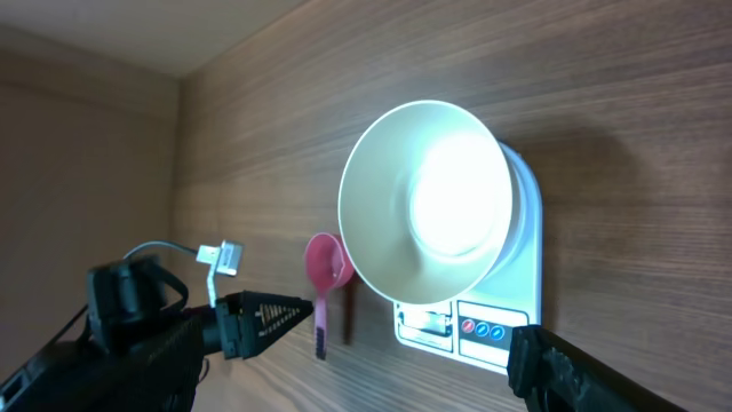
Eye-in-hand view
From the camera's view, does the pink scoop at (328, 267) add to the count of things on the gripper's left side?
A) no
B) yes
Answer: B) yes
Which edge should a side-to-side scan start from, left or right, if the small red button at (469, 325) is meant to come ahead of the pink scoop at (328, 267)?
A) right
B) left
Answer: A) right
